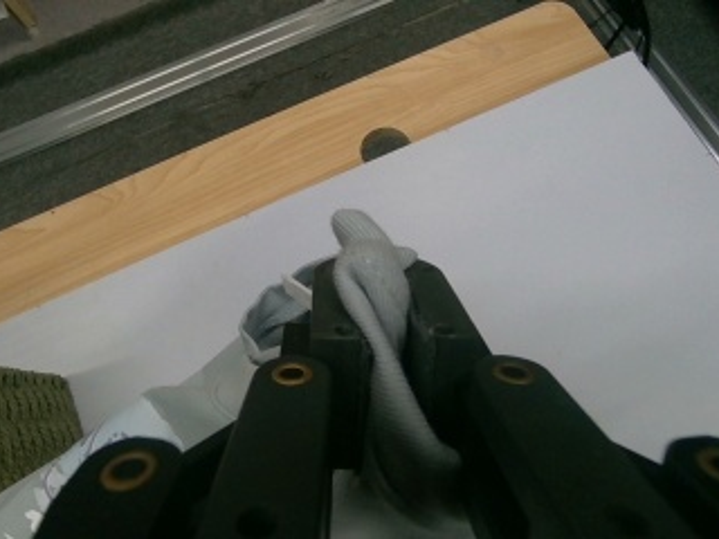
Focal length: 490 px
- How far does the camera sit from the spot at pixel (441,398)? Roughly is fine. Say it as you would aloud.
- Eight centimetres
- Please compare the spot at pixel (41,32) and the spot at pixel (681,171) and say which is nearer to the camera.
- The spot at pixel (681,171)
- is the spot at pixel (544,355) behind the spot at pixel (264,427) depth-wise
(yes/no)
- Yes
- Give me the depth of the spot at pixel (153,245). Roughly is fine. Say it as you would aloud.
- Forty-four centimetres
